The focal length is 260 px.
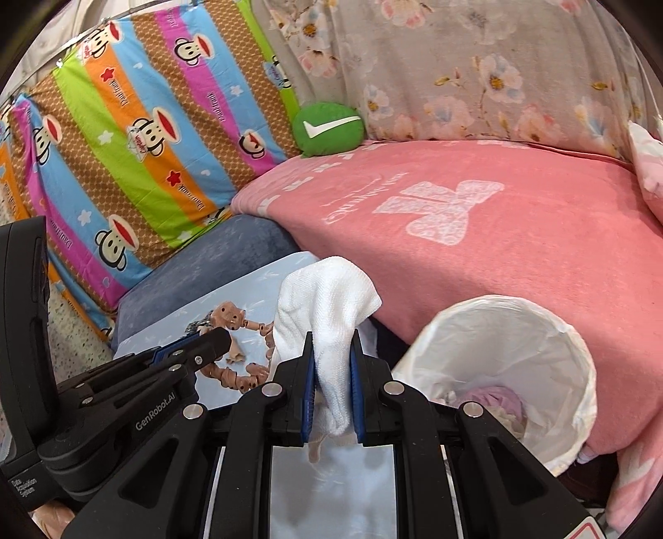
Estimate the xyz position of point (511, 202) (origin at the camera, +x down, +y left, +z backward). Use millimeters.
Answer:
(-151, -351, -403)

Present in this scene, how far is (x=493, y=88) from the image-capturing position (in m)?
0.534

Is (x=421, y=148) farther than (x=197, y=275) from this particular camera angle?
Yes

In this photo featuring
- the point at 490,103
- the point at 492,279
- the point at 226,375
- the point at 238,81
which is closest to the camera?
the point at 226,375

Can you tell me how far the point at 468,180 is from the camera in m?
0.519

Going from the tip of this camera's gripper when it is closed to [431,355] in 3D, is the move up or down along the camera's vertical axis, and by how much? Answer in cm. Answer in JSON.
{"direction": "down", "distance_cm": 6.4}

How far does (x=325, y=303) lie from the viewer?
0.113m

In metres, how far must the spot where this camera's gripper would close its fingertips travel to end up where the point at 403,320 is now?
0.401

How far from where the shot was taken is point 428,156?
719 millimetres

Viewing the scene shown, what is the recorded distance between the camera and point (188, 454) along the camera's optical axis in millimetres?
45

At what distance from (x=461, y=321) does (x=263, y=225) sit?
0.719m

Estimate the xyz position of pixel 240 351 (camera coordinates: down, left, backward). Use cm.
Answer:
(11.9, 15.2, -39.2)

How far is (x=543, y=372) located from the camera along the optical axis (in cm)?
25.9

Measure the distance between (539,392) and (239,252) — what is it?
0.858m

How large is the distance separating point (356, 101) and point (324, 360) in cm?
128.8

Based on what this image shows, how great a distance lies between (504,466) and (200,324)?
1.685 ft

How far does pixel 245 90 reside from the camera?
893 mm

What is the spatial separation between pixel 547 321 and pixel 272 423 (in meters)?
0.335

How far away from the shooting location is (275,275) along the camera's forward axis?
55.1 centimetres

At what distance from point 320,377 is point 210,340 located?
0.287ft

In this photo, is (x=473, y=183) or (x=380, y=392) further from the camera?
(x=473, y=183)

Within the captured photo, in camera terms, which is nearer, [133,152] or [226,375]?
[226,375]

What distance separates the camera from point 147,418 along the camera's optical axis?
0.216 ft

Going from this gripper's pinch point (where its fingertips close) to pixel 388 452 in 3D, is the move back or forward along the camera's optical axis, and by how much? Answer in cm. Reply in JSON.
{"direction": "forward", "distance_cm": 8.8}

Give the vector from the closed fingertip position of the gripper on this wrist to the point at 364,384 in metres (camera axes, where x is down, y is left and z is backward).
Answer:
(-0.001, -0.009, 0.049)

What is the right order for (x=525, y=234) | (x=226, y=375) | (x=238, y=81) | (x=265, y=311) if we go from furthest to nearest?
(x=238, y=81) > (x=265, y=311) > (x=525, y=234) > (x=226, y=375)

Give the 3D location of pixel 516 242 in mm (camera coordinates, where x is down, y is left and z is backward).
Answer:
(-57, -288, -327)
